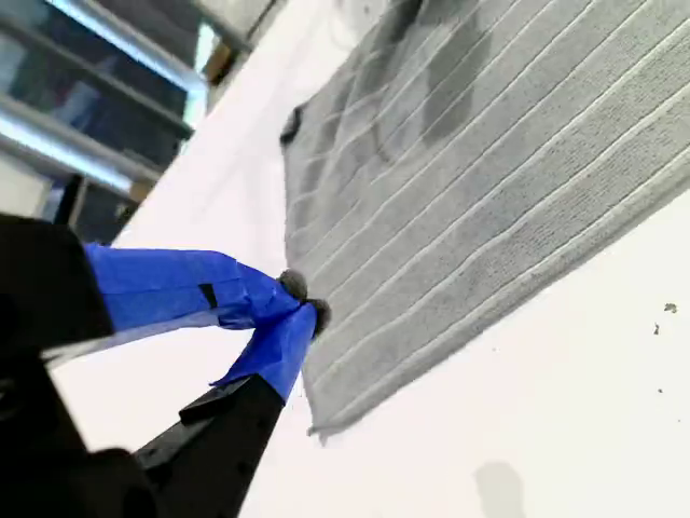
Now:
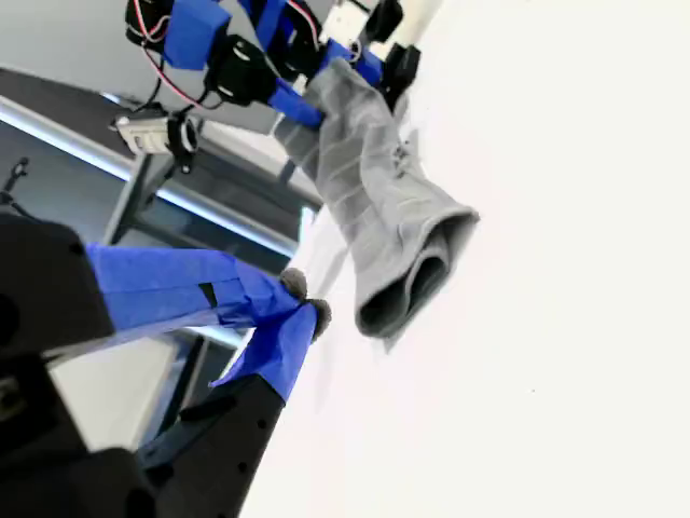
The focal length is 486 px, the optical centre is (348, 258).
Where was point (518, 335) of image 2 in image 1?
[463, 270]
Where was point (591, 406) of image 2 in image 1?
[528, 353]
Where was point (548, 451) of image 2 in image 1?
[483, 384]
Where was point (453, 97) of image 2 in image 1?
out of view
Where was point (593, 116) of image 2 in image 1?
[567, 44]
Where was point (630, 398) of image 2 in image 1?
[564, 354]
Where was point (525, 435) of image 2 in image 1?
[462, 365]
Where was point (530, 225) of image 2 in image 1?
[486, 154]
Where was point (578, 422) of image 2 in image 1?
[514, 364]
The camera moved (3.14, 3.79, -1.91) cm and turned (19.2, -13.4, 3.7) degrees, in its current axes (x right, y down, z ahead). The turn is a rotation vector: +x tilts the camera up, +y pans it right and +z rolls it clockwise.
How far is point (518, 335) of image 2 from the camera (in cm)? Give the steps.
Match in image 1: (463, 270)
Lens distortion: small
Corrected for the turn = (463, 270) rotated by (-19.2, 13.4, -3.7) degrees = (613, 438)
Shift in y = 438 - 335 = 103 px
Pixels from centre = 438 - 258 = 180 px
Depth = (focal length * move down - pixels from centre * move ahead) / shift = (486 * 3.79 - 180 * (-1.91)) / 103 = (1841.94 - (-343.8)) / 103 = 2185.74 / 103 = 21.2 cm
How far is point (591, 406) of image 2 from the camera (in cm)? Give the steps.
Match in image 1: (528, 353)
Lens distortion: small
Corrected for the turn = (528, 353) rotated by (-19.2, 13.4, -3.7) degrees = (727, 551)
Shift in y = 551 - 406 = 145 px
Pixels from centre = 551 - 258 = 293 px
Depth = (focal length * move down - pixels from centre * move ahead) / shift = (486 * 3.79 - 293 * (-1.91)) / 145 = (1841.94 - (-559.63)) / 145 = 2401.57 / 145 = 16.6 cm
